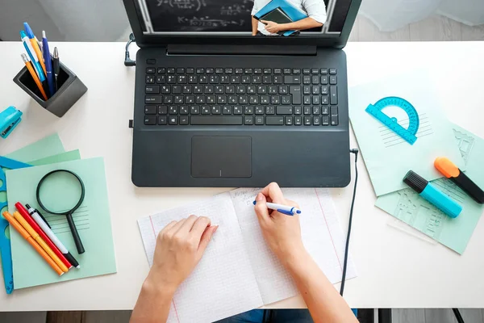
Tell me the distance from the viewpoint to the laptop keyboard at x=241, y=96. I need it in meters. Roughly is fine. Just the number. 0.93
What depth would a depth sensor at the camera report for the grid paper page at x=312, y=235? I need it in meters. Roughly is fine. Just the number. 0.92
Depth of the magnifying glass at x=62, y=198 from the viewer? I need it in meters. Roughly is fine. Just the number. 0.93
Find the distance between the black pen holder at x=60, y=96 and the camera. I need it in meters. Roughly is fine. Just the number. 0.92
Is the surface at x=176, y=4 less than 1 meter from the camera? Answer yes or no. yes
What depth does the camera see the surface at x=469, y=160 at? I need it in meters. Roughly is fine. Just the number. 0.94
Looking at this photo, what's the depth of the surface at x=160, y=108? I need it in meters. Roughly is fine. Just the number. 0.93
